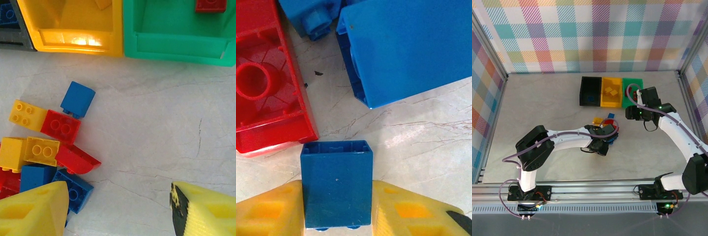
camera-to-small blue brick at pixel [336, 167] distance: 8.3 centimetres.
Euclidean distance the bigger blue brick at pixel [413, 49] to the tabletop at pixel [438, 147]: 6.4 centimetres.
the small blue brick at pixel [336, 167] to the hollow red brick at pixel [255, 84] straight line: 4.7 centimetres.
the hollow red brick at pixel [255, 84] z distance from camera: 7.0 centimetres.
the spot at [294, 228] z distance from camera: 7.2 centimetres.
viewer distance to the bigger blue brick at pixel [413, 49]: 6.1 centimetres.
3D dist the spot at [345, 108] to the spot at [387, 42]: 4.2 centimetres.
